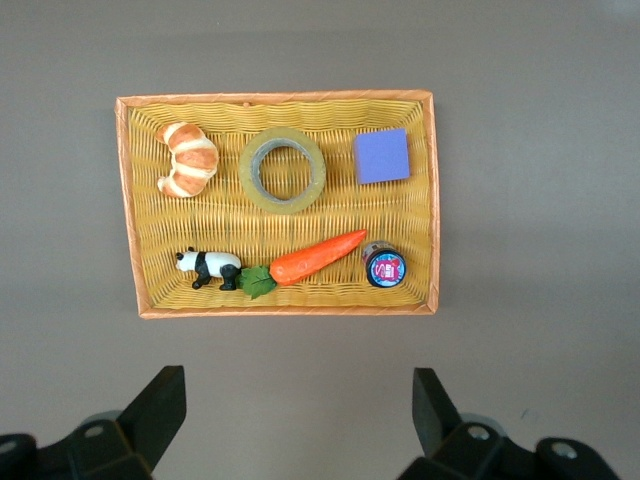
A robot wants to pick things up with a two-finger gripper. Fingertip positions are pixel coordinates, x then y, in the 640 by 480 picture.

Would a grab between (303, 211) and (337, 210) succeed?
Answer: No

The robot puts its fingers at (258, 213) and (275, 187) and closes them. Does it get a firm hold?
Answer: Yes

